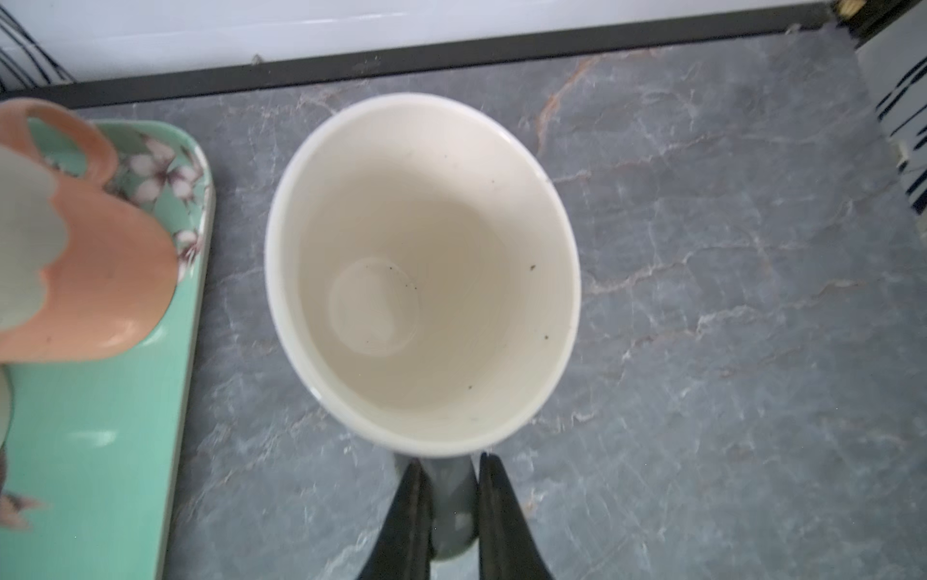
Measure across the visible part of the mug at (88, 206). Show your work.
True size: about 12.5 cm
Opposite edges: (88, 123), (88, 358)
Size in pixels = 358 - 123 = 235 px
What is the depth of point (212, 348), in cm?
19.5
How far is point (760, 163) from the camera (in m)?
0.216
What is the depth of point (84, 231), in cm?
14.5
